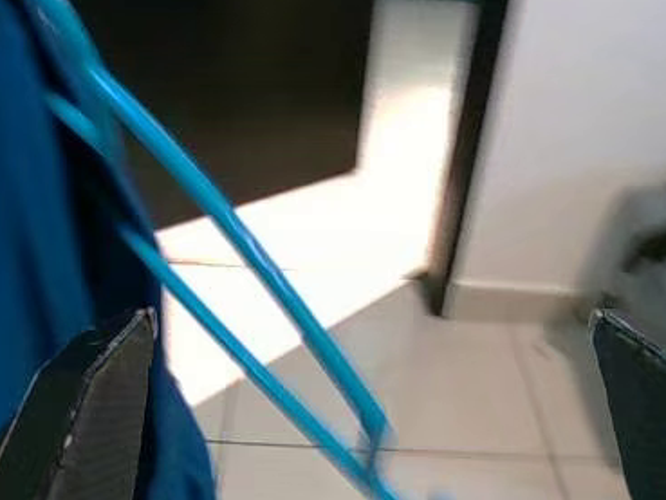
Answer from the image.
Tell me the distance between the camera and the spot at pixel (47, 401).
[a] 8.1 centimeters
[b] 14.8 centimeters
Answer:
a
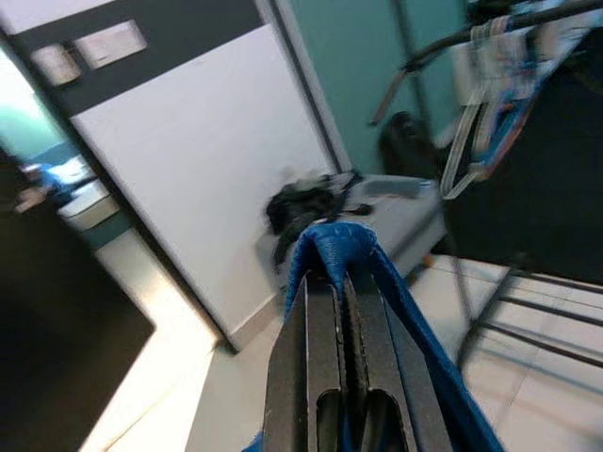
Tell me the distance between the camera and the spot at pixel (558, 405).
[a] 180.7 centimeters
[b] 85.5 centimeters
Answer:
b
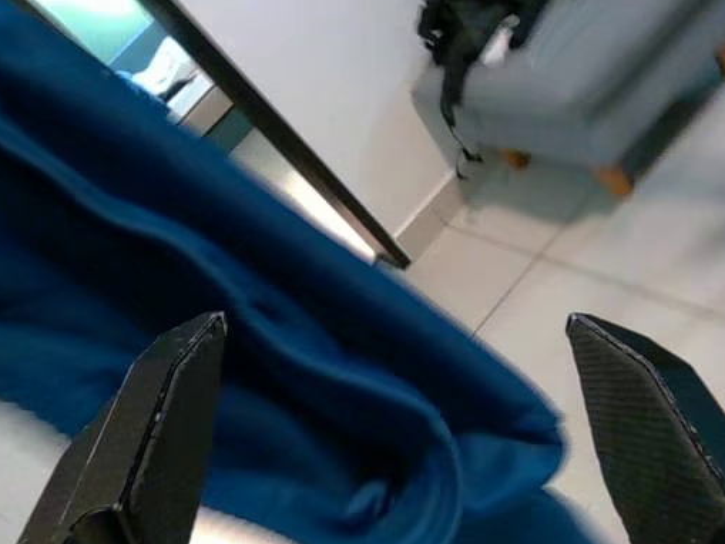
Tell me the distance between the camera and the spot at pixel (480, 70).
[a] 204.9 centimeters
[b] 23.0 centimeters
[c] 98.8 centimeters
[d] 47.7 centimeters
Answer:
c
